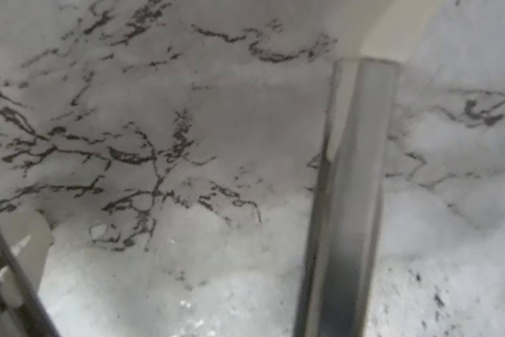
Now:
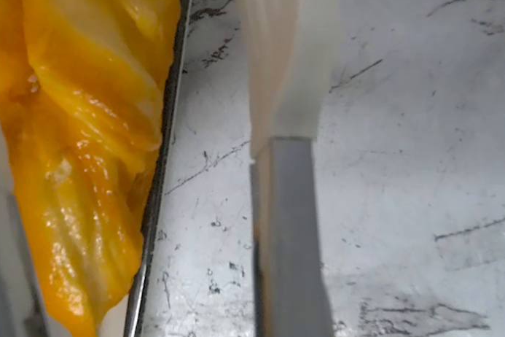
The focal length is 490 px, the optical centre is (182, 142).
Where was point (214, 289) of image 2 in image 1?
out of view
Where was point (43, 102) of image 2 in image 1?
out of view
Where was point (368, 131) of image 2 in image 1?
out of view
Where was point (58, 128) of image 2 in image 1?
out of view
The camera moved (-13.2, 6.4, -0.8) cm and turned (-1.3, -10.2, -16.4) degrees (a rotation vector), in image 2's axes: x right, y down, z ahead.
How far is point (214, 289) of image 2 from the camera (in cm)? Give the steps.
Same point in image 1: out of view, so can't triangulate
Depth by eye ≈ 18.2 cm
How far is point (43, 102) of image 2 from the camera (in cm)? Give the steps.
Same point in image 1: out of view, so can't triangulate
Depth by eye ≈ 13.8 cm
